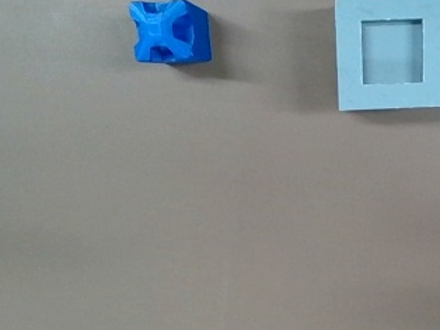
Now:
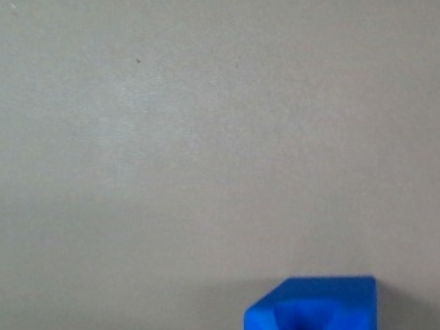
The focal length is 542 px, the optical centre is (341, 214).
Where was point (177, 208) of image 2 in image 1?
out of view
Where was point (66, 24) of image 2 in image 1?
out of view
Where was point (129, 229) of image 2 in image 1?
out of view
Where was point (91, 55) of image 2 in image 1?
out of view
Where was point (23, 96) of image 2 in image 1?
out of view
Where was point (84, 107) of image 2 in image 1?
out of view
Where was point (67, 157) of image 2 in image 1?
out of view
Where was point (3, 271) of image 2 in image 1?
out of view
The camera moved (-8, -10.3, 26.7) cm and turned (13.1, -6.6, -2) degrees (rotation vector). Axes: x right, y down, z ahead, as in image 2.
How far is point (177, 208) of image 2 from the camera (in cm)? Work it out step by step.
In image 1: out of view, so can't triangulate
Depth by eye ~ 27.4 cm
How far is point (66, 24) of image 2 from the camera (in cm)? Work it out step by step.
In image 1: out of view, so can't triangulate
Depth by eye ~ 27.6 cm
